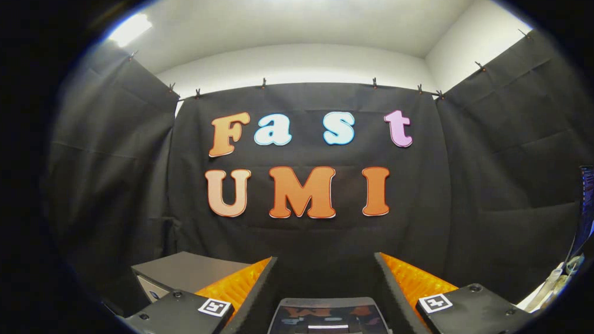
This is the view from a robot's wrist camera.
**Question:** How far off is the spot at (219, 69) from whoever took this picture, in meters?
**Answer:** It's about 1.621 m away.

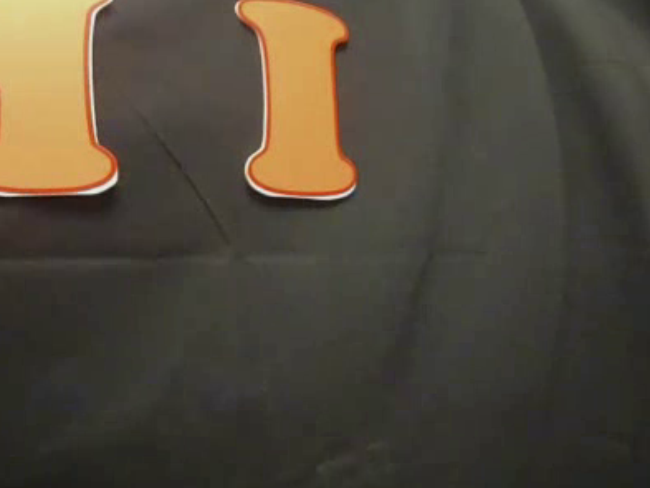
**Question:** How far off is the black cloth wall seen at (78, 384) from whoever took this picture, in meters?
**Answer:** It's about 0.521 m away.

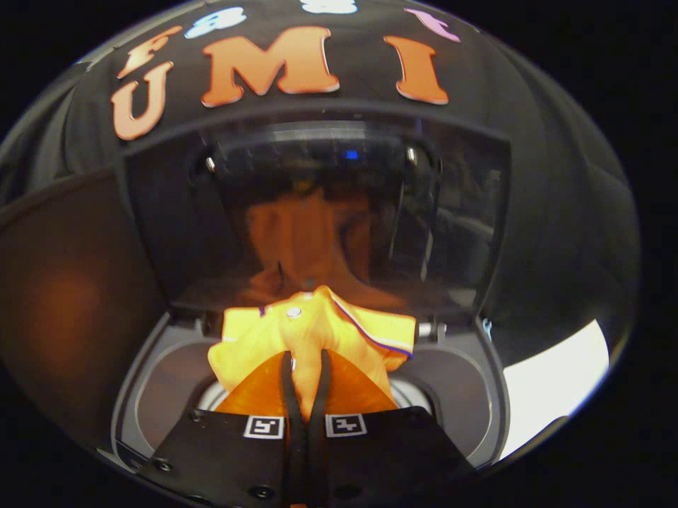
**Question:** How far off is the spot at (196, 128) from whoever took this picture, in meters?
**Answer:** It's about 0.445 m away.

